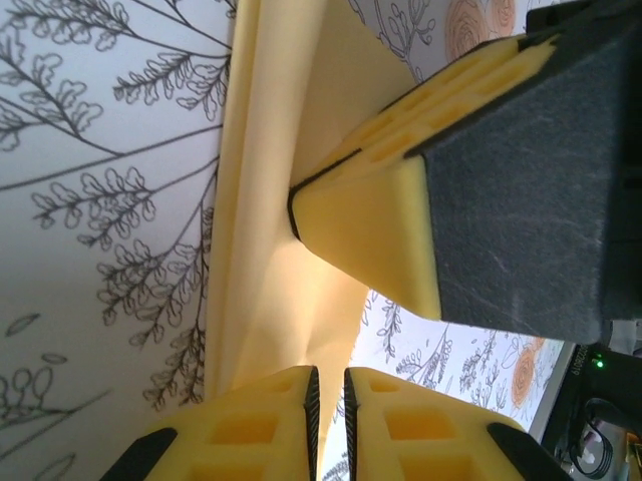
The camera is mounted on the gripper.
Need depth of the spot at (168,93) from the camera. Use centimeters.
7.6 centimeters
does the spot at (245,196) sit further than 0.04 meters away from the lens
yes
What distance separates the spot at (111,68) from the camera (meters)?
0.068 meters
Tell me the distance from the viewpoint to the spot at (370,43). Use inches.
4.5 inches
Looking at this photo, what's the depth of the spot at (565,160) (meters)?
0.064 meters
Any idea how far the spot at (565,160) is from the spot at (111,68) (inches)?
3.1 inches
